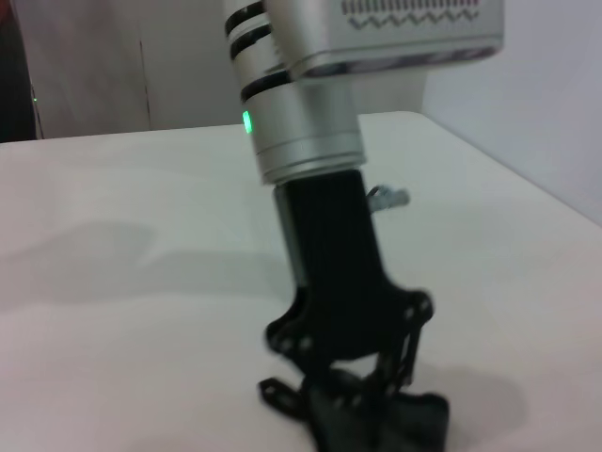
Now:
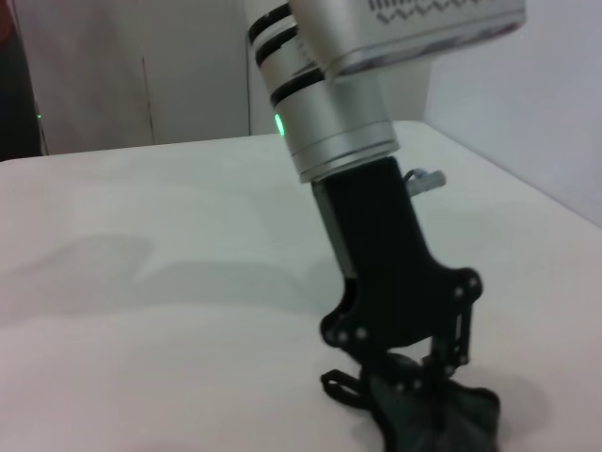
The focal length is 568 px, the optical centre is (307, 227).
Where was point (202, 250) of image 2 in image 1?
[198, 238]
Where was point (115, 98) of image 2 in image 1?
[111, 81]
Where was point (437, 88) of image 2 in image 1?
[434, 82]
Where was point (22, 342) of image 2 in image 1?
[19, 325]
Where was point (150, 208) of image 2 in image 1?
[146, 195]
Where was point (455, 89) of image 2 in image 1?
[452, 83]
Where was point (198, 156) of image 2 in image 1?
[194, 144]
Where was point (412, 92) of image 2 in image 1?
[409, 84]
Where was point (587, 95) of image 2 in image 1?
[581, 93]
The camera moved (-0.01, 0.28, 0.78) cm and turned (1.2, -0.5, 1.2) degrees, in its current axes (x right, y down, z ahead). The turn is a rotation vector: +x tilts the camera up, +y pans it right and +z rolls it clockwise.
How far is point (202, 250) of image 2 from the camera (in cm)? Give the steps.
In image 1: (198, 238)
Lens distortion: small
Without the rotation = (198, 238) rotated by (-1.2, 0.5, -1.2) degrees = (203, 252)
Shift in y = 252 - 250 = 2 px, too small to triangulate
Estimated depth ≈ 52.2 cm
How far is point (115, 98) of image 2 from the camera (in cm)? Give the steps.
In image 1: (111, 81)
Lens distortion: small
Without the rotation = (111, 81) rotated by (-1.2, 0.5, -1.2) degrees = (115, 98)
Shift in x = 115 - 115 = 0 px, too small to triangulate
Estimated depth ≈ 185.6 cm
